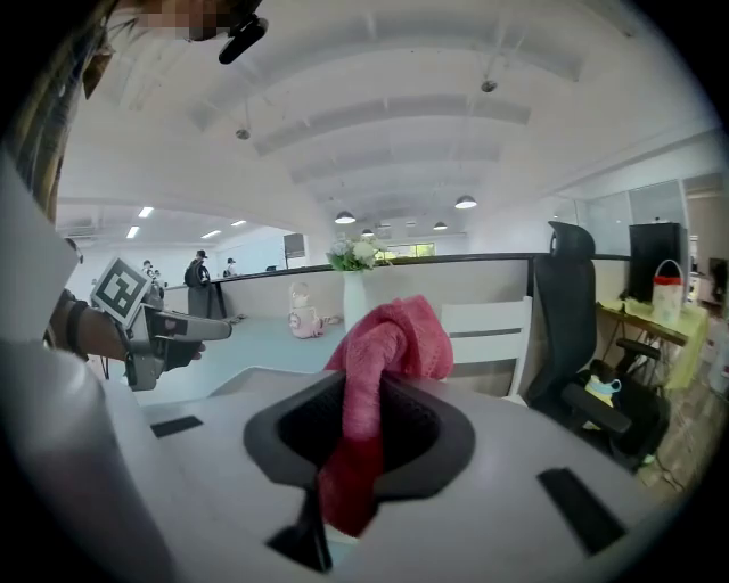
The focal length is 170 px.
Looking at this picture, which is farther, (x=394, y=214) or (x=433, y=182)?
(x=394, y=214)

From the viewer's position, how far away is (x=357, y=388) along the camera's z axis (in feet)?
0.284

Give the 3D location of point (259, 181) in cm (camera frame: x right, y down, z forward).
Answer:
(-238.5, -234.8, 310.8)

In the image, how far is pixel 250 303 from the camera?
36.68 inches

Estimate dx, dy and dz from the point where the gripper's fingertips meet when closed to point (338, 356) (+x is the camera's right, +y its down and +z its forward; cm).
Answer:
(-1.0, -0.7, -0.1)

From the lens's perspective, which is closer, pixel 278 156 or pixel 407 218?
pixel 278 156

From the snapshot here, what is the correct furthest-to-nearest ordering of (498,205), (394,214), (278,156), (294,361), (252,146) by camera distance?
(394,214) → (498,205) → (278,156) → (252,146) → (294,361)

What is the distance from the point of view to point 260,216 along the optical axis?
3.482m

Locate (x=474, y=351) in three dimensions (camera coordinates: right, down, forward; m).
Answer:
(0.411, 0.246, 0.562)

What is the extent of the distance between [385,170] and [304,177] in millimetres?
2139

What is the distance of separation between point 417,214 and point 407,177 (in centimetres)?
182.5

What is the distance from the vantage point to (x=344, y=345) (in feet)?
0.349

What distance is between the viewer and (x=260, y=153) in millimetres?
2742

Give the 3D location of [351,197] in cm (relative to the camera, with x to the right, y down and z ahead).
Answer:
(-44.9, -276.8, 495.8)

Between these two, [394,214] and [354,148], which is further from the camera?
[394,214]

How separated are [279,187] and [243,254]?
293.8cm

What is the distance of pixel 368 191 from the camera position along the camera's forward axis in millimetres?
4716

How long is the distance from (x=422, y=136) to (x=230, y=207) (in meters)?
4.148

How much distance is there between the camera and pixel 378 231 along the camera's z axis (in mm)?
6131

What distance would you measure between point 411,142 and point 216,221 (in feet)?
19.467

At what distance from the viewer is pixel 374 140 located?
2.963 m

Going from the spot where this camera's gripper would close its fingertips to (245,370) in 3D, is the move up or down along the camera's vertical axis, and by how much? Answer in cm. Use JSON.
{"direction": "down", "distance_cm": 10.4}

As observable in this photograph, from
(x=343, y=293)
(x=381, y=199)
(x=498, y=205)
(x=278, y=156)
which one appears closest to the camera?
(x=343, y=293)

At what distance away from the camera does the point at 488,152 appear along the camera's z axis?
108.60 inches

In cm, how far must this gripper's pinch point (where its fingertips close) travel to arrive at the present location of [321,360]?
39.9

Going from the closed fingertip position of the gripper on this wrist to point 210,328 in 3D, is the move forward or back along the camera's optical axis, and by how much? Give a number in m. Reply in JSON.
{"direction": "forward", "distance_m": 0.071}

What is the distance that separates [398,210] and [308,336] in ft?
19.055
